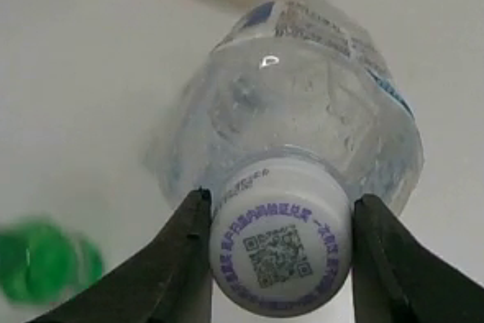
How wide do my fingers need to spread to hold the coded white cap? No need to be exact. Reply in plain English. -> The breadth of the coded white cap is about 1 inch.
